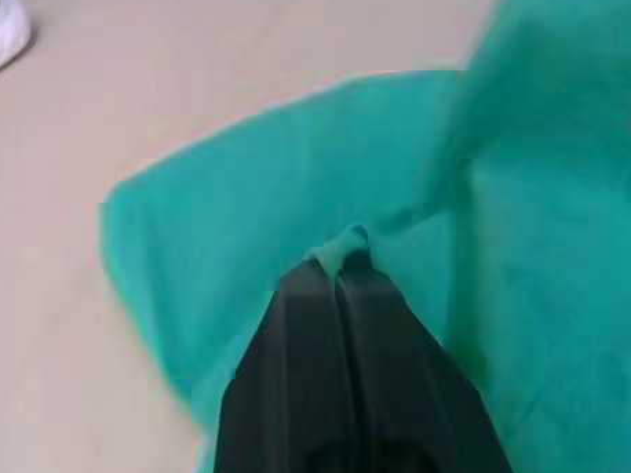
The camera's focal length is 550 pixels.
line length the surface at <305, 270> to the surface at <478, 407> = 33 millimetres
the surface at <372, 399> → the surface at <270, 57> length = 405 millimetres
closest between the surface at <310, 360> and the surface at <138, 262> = The surface at <310, 360>
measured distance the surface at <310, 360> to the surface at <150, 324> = 172 millimetres
